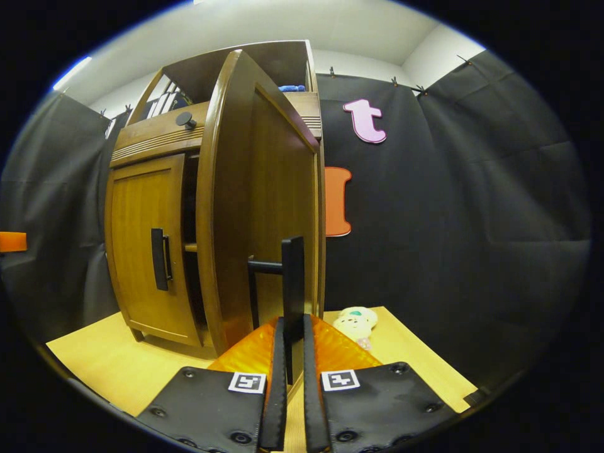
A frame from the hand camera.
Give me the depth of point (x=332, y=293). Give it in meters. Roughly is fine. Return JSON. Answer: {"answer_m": 0.88}
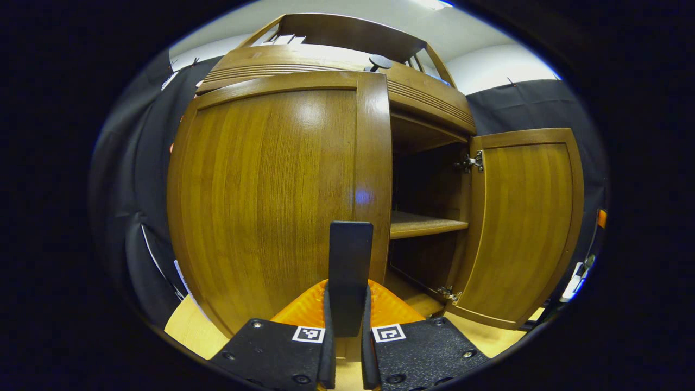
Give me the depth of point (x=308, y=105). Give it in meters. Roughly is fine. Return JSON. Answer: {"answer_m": 0.15}
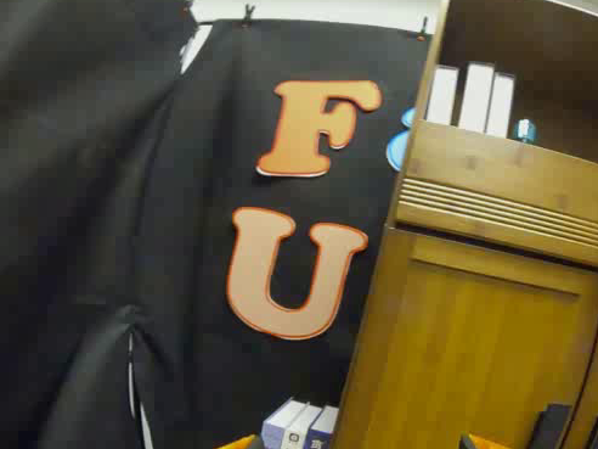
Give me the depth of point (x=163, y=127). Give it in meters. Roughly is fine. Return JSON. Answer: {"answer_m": 0.99}
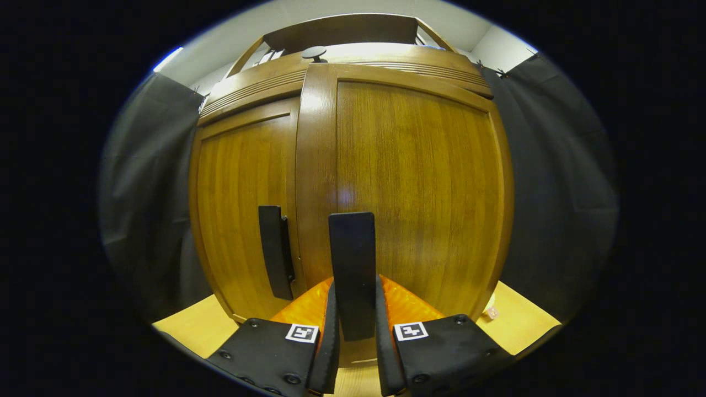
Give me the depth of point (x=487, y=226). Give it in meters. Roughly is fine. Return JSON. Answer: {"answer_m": 0.20}
